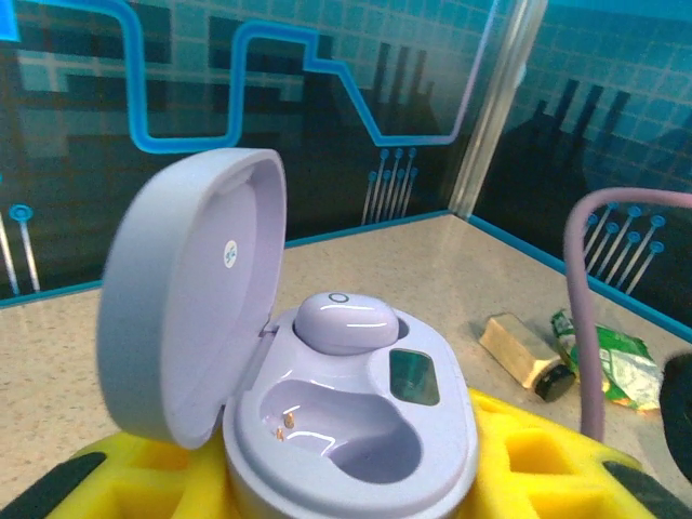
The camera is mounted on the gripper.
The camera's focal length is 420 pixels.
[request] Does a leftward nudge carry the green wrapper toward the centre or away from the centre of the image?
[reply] Toward the centre
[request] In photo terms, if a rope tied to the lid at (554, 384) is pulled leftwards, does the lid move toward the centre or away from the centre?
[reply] Toward the centre
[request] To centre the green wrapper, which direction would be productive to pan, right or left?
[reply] Right
